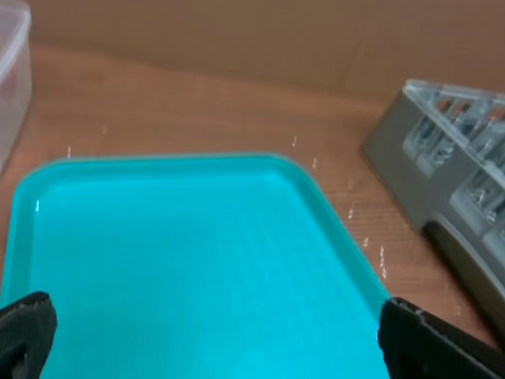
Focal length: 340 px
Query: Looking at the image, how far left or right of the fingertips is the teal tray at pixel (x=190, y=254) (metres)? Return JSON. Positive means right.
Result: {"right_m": -0.025}
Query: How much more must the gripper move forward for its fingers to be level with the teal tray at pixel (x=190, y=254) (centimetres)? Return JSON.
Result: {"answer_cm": 17.8}
